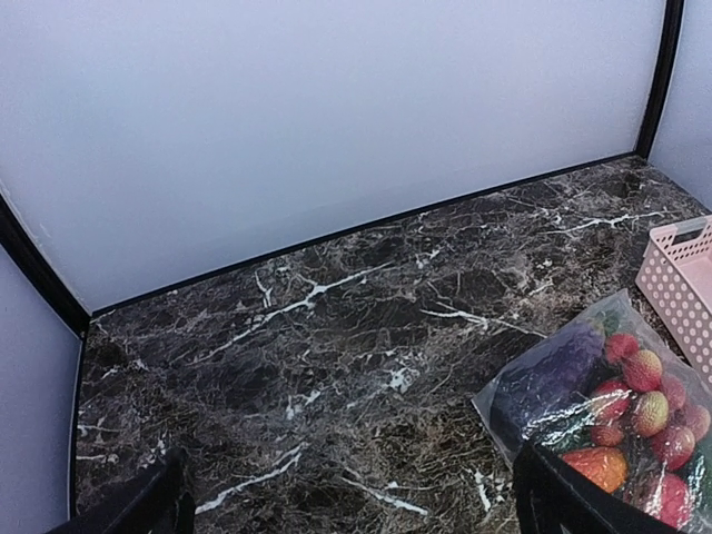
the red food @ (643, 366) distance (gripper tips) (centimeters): 31.7
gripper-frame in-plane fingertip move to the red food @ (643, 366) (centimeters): right: 26.4, then down: 10.0
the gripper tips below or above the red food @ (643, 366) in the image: below
